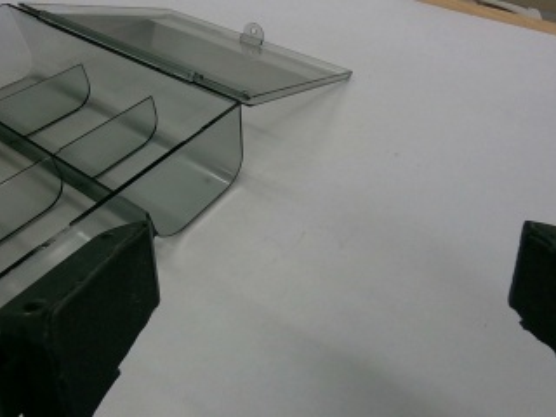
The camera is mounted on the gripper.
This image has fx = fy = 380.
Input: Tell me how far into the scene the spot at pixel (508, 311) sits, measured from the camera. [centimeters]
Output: 14.8 cm
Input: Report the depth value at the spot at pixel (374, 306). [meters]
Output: 0.151 m
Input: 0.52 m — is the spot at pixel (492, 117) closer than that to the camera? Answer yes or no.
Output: Yes
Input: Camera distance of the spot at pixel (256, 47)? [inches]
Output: 11.7 in
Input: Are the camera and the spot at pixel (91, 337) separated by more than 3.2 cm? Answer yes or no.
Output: Yes
